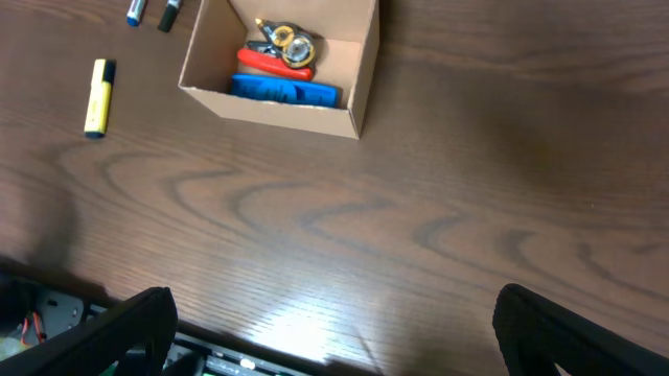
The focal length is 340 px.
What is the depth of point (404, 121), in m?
0.416
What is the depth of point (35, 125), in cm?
50.4
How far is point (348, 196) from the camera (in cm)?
41.2
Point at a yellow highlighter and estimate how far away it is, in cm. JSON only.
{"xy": [97, 98], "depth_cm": 47.6}
